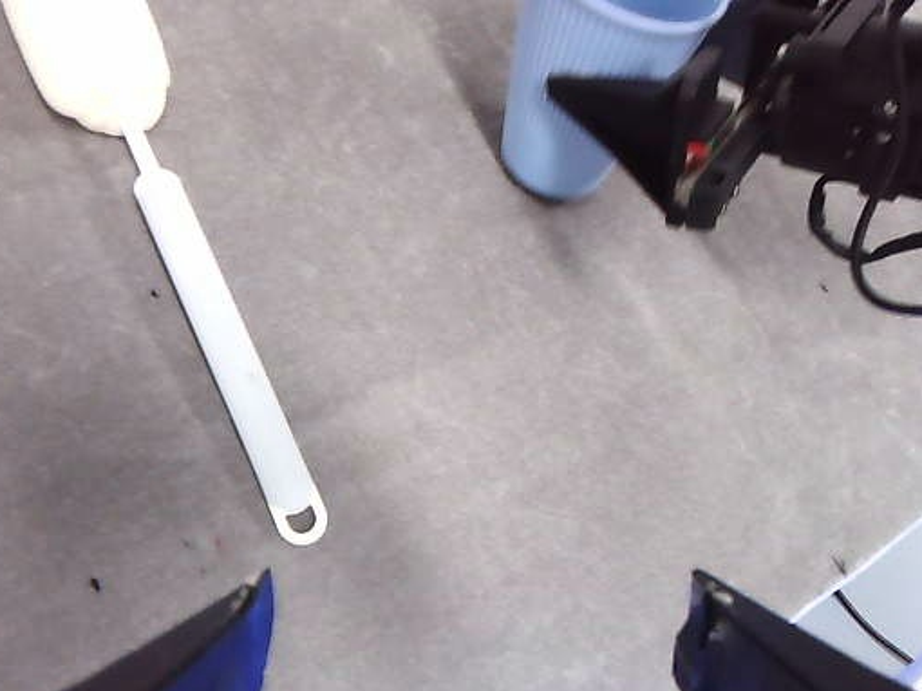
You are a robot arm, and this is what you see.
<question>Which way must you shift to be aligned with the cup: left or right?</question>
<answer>right</answer>
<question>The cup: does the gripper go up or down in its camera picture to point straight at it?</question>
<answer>up</answer>
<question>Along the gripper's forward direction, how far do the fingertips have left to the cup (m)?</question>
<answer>0.249 m</answer>
